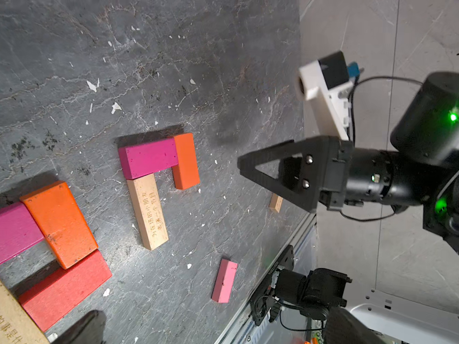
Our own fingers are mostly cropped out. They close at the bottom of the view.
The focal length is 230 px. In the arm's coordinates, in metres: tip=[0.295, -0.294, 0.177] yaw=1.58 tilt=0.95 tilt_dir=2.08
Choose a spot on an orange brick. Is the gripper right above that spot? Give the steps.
Orange brick: pixel (52, 205)
Where the gripper would land: (80, 254)
Gap right in the image ≈ -0.018 m
Gap up in the image ≈ 0.039 m
Image right, in the arm's axes = (cos(yaw), sin(yaw)) = (cos(1.58), sin(1.58)) = (-0.009, 1.000)
Image up, in the arm's axes = (-sin(yaw), cos(yaw)) = (-1.000, -0.009)
Move = gap right × image right + gap up × image up = -0.018 × (-0.009, 1.000) + 0.039 × (-1.000, -0.009) = (-0.039, -0.018) m
Goal = tip + move = (0.295, -0.294) + (-0.039, -0.018) = (0.256, -0.312) m
Length of the move = √((-0.039)² + (-0.018)²) = 0.043 m
Lined up (within 0.02 m)? 0.043 ≥ 0.02, so no
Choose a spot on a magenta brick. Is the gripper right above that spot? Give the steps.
Magenta brick: pixel (146, 158)
Where the gripper would land: (80, 254)
Gap right in the image ≈ 0.062 m
Gap up in the image ≈ 0.076 m
Image right, in the arm's axes = (cos(yaw), sin(yaw)) = (cos(1.58), sin(1.58)) = (-0.009, 1.000)
Image up, in the arm's axes = (-sin(yaw), cos(yaw)) = (-1.000, -0.009)
Move = gap right × image right + gap up × image up = 0.062 × (-0.009, 1.000) + 0.076 × (-1.000, -0.009) = (-0.077, 0.061) m
Goal = tip + move = (0.295, -0.294) + (-0.077, 0.061) = (0.218, -0.233) m
Length of the move = √((-0.077)² + 0.061²) = 0.098 m
Lined up (within 0.02 m)? 0.098 ≥ 0.02, so no
